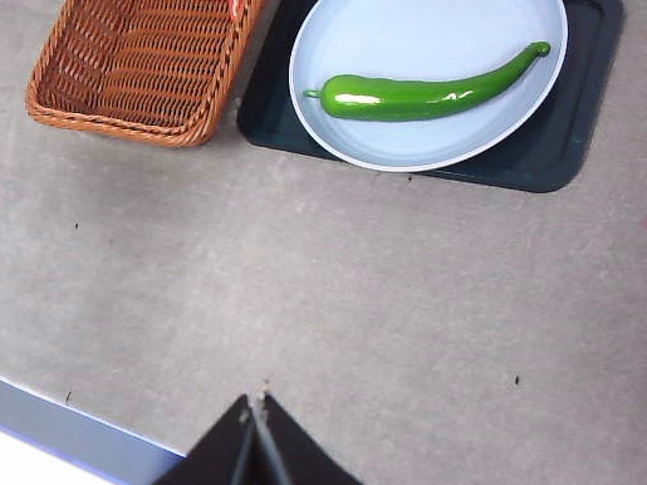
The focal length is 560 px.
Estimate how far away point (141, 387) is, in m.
0.461
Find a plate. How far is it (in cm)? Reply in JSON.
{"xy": [346, 52], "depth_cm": 46.4}
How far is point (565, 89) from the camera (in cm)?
40.6
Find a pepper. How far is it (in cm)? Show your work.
Position in the image: (424, 96)
Opposite edges: (322, 107), (521, 74)
Span in the image = √((521 - 322)² + (107 - 74)²) = 202 px
True span ≈ 14.1 cm
Depth = focal length · true span / span in the image = 560 · 14.1 / 202 = 39.1 cm
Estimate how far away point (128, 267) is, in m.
0.497
